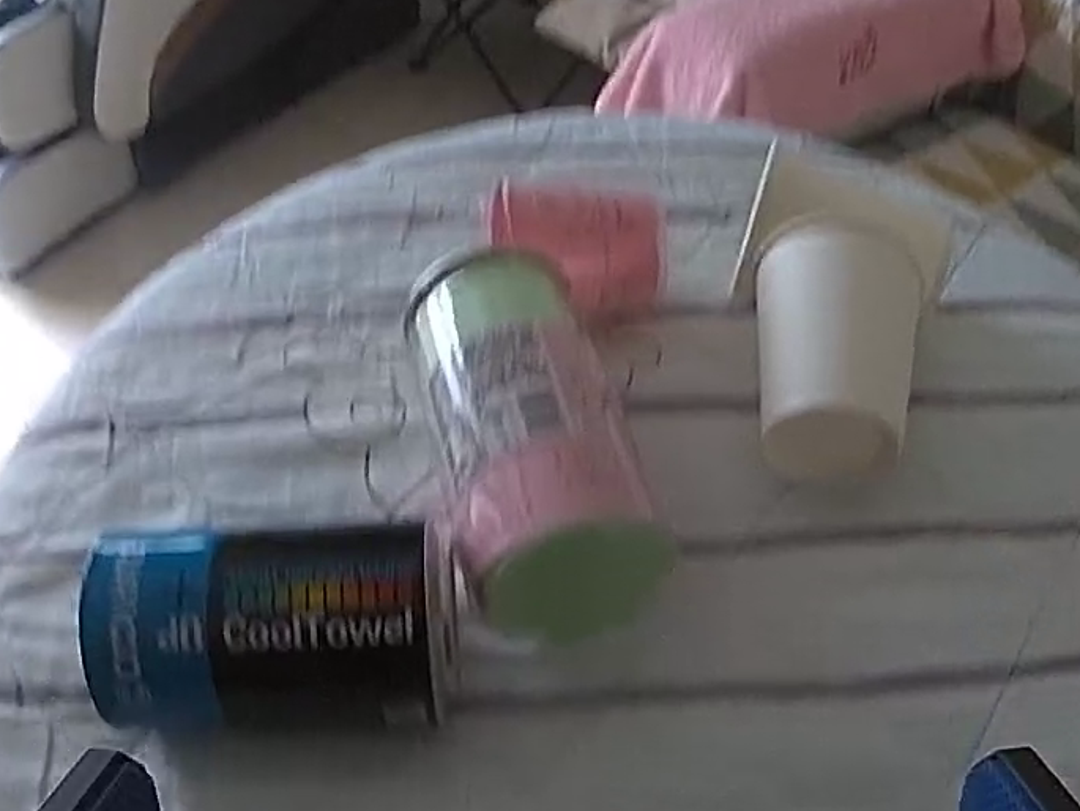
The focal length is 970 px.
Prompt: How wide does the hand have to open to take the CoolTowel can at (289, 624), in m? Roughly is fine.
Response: 0.06

